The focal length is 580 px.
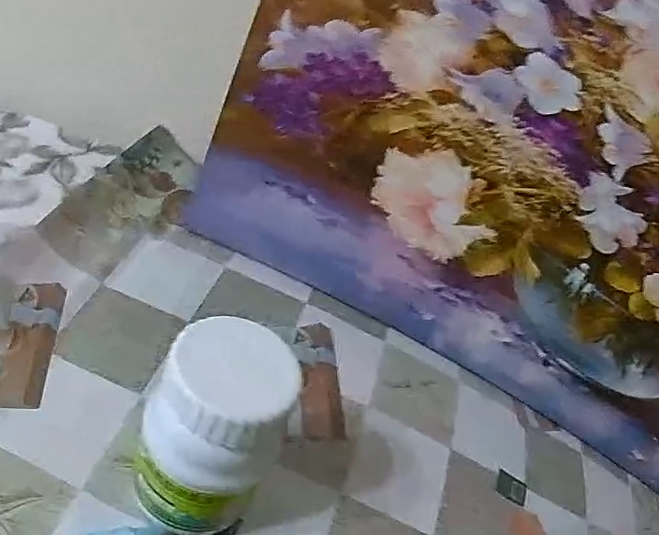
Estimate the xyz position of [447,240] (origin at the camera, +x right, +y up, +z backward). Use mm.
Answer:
(82, 21, -396)

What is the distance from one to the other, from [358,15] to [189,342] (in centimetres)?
25.5

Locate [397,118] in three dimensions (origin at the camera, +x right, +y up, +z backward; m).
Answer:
(0.048, 0.100, -0.373)

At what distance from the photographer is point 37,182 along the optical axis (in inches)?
16.23

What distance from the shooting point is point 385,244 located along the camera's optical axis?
0.41 m

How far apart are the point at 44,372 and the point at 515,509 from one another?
0.30 m

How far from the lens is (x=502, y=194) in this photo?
379mm

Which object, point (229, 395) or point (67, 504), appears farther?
point (67, 504)

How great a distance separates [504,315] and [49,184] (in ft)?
1.17

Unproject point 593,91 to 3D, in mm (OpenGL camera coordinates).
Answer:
(177, 126, -343)

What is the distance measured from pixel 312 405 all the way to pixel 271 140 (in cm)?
18.0

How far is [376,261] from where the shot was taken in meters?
0.41

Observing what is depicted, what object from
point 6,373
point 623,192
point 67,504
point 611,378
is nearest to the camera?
point 67,504

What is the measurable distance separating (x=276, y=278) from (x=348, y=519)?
0.19 meters

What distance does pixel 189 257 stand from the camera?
402 mm

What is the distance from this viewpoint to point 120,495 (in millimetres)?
250

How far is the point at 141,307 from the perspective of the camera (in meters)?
0.35

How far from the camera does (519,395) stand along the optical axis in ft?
1.39

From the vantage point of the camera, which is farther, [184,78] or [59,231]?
[184,78]

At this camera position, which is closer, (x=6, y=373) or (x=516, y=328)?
(x=6, y=373)

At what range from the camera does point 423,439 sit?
1.166ft

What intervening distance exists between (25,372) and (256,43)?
0.845 ft

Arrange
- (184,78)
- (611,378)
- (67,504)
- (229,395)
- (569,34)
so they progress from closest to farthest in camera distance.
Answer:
(229,395)
(67,504)
(569,34)
(611,378)
(184,78)
